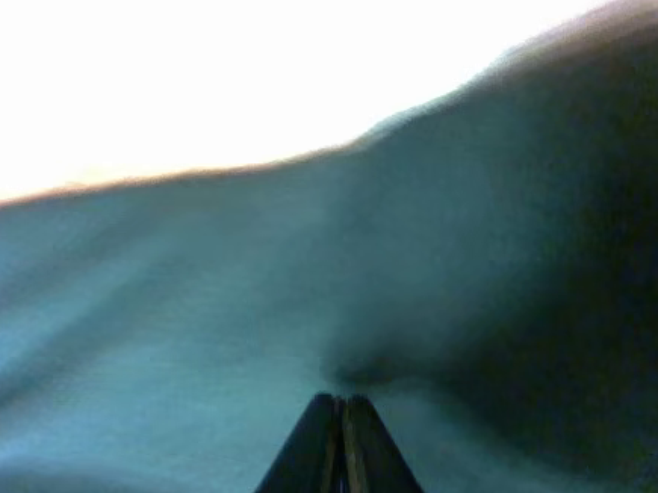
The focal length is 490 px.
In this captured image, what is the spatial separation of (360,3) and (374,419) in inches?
2.81

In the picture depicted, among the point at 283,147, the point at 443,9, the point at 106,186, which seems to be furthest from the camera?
the point at 106,186

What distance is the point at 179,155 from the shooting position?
0.371ft

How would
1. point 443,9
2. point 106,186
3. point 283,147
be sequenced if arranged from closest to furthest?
point 443,9 < point 283,147 < point 106,186

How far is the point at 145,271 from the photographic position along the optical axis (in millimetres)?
128

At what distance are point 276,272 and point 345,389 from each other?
0.032 metres

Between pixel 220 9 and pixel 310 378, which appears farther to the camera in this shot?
pixel 310 378

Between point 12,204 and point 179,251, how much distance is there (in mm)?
57

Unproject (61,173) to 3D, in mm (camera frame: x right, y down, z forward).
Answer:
(-70, -19, 129)

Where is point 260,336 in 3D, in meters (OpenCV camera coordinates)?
(-0.017, 0.022, 0.121)

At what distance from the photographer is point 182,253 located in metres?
0.122

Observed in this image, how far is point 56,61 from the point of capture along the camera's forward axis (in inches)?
4.59

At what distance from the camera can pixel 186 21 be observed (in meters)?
0.100

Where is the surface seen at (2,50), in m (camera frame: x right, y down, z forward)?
(-0.081, -0.049, 0.122)

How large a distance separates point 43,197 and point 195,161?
53mm

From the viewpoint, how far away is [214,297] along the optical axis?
123 millimetres

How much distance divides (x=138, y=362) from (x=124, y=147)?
5.9cm

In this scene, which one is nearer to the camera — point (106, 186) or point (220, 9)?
point (220, 9)

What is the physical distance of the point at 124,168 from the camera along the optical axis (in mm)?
120

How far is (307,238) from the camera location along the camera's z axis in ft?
0.354

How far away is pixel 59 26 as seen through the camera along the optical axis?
113 millimetres

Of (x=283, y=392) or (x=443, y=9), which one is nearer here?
(x=443, y=9)

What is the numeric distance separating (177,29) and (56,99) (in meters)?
0.041
